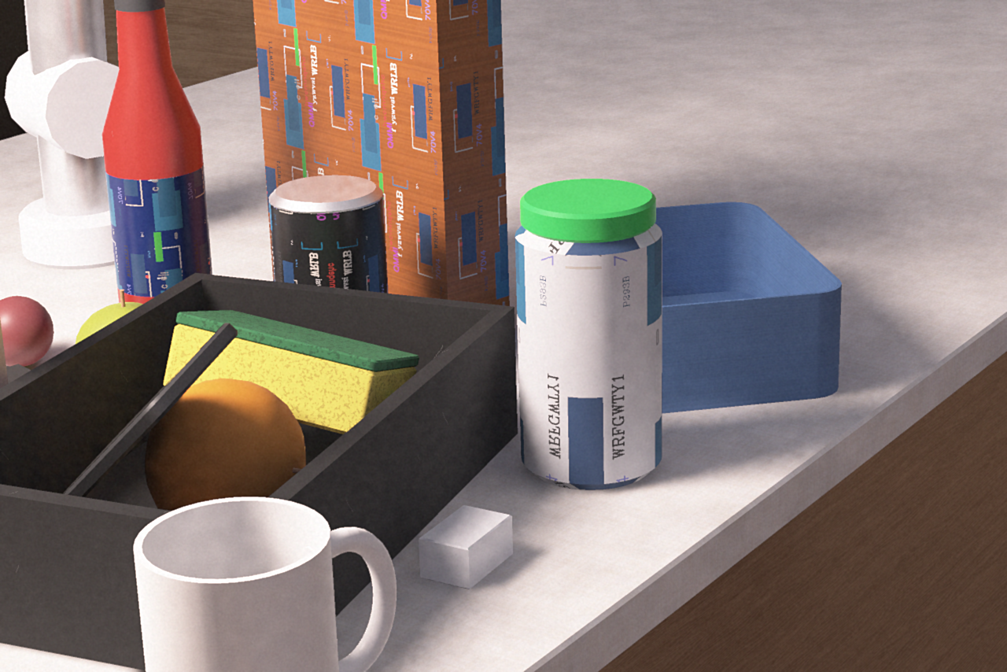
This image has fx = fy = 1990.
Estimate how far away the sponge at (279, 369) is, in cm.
103.1
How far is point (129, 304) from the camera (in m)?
1.168
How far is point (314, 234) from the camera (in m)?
1.125
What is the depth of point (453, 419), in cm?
102.5
